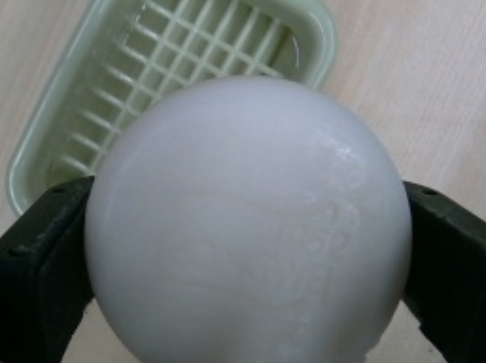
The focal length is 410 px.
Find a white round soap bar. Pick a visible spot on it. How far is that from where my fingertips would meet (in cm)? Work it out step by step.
Where the fingertips would meet: pixel (237, 205), depth ≈ 11.4 cm
White round soap bar: pixel (248, 220), depth ≈ 7.1 cm
Forward = object depth - fingertip depth = 7.1 - 11.4 = -4.3 cm
Right of the fingertips ≈ -0.2 cm
Down from the fingertips ≈ 0.0 cm
Straight-line distance = sqrt(forward^2 + right^2 + down^2) = sqrt((-4.3)^2 + (-0.2)^2 + 0.0^2) = 4.3 cm
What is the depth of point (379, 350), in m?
0.180
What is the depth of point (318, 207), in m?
0.072
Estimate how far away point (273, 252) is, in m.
0.072
